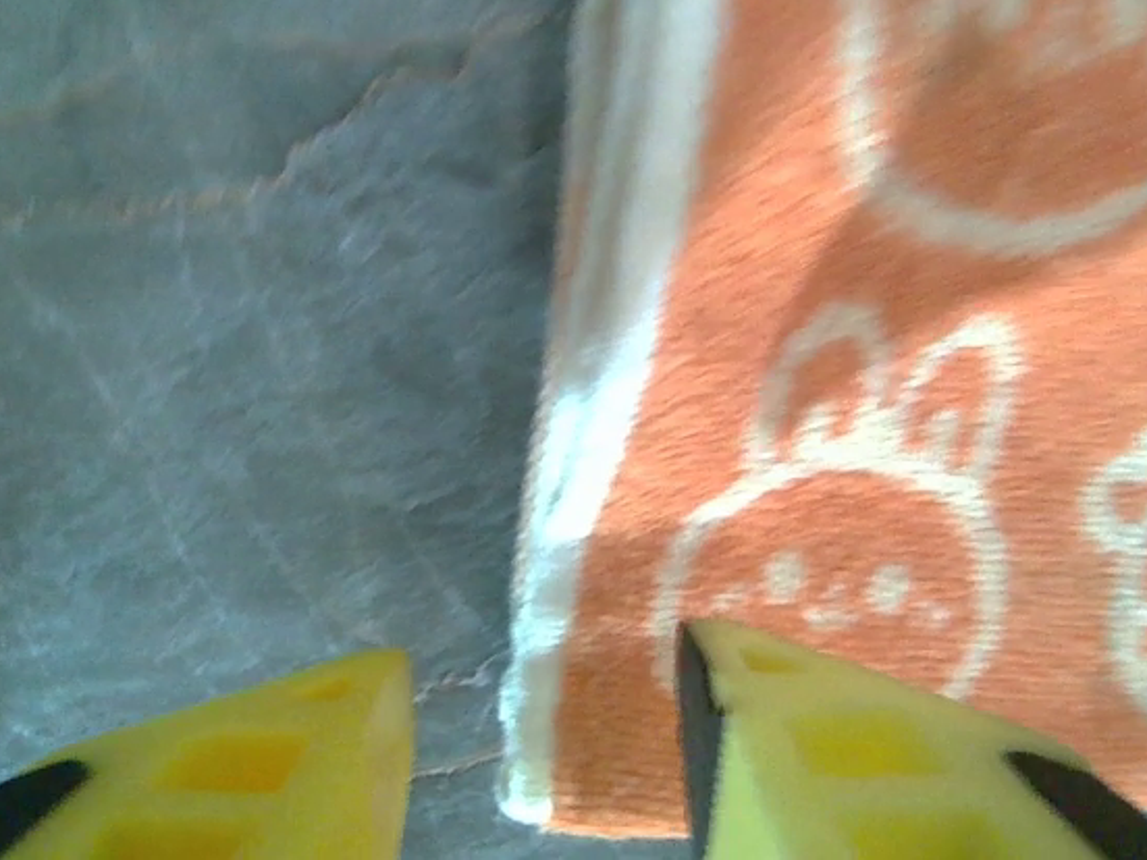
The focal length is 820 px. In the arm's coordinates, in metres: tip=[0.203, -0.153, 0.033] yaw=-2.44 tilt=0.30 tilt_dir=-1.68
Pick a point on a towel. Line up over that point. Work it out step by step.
Towel: pixel (871, 412)
Going straight down, the gripper lands at: (526, 622)
Gap right in the image ≈ 0.044 m
Gap up in the image ≈ 0.024 m
Image right, in the arm's axes = (cos(yaw), sin(yaw)) = (cos(-2.44), sin(-2.44)) = (-0.764, -0.645)
Image up, in the arm's axes = (-sin(yaw), cos(yaw)) = (0.645, -0.764)
Move = gap right · image right + gap up · image up = 0.044 · (-0.764, -0.645) + 0.024 · (0.645, -0.764) = (-0.018, -0.047) m
Target = tip + move = (0.203, -0.153) + (-0.018, -0.047) = (0.185, -0.200) m
Distance to move = √((-0.018)² + (-0.047)²) = 0.050 m
Lined up to begin with (within 0.02 m)? 0.050 ≥ 0.02, so no
